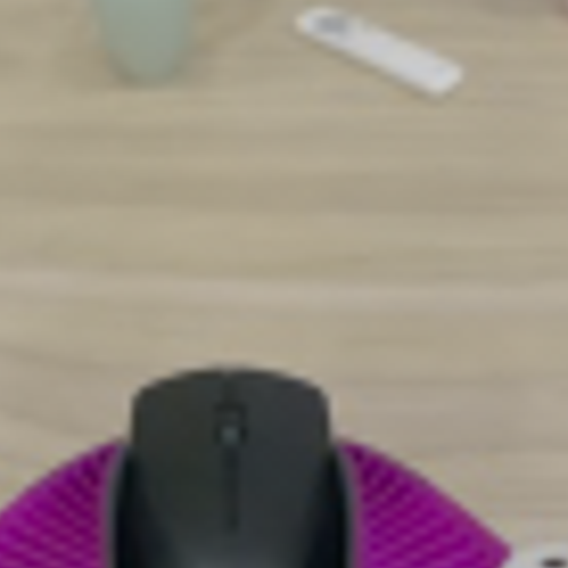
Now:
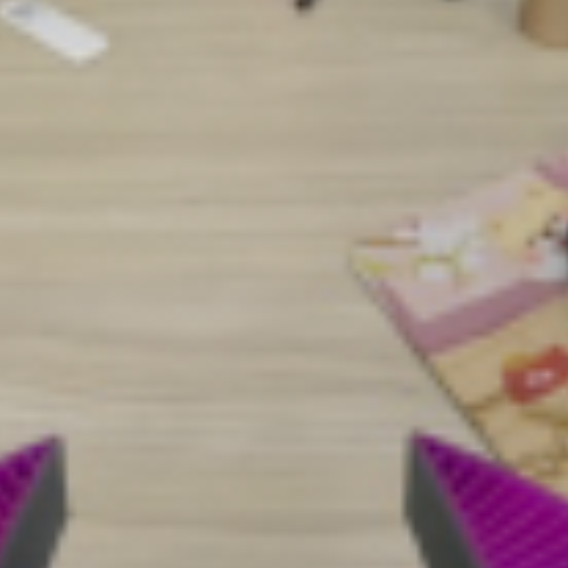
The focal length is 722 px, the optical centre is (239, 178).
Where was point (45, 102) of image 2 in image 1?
[410, 141]
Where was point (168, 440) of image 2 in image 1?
out of view
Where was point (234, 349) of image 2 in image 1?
out of view
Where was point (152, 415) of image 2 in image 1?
out of view
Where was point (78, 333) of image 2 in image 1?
out of view
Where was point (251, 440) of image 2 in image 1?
out of view
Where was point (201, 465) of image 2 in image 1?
out of view
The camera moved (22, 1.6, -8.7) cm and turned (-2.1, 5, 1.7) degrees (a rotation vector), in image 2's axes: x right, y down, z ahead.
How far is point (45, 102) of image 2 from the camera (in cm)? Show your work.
In image 1: (410, 141)
Lens distortion: too large to triangulate
Estimated depth ≈ 54.5 cm
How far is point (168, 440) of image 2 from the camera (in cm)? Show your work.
In image 1: out of view, so can't triangulate
Estimated depth ≈ 33.5 cm
